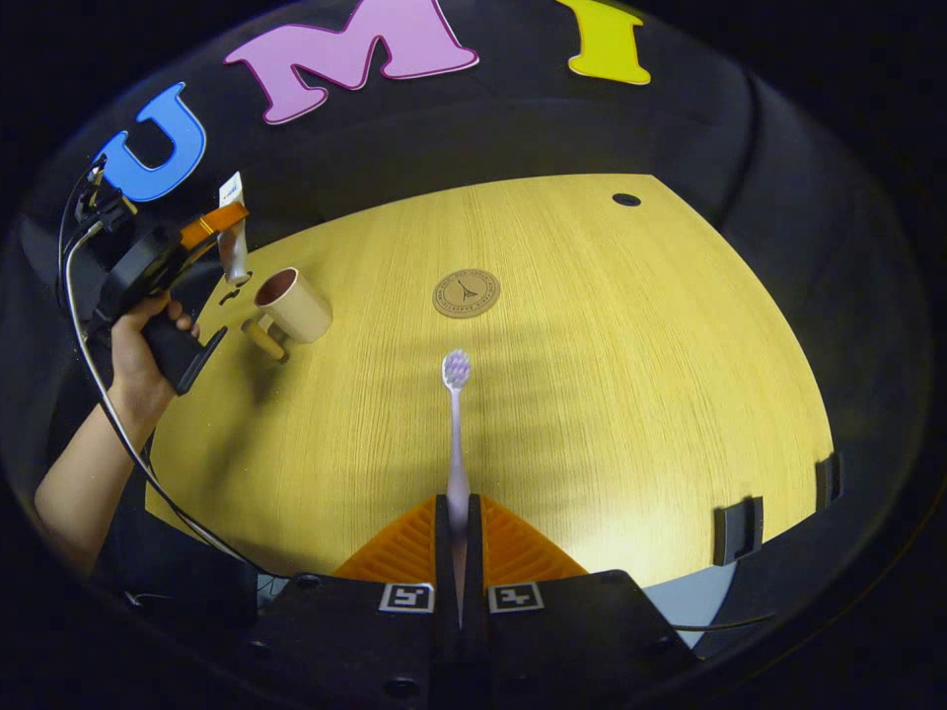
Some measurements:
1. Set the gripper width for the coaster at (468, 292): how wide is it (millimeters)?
Close to 86 millimeters.
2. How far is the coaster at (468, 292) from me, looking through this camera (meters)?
The coaster at (468, 292) sits about 0.401 meters away.
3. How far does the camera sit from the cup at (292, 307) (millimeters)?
Close to 363 millimeters.
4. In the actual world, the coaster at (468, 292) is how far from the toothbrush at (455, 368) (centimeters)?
~24.1 centimeters
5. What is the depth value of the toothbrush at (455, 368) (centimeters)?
Around 18.7 centimeters.
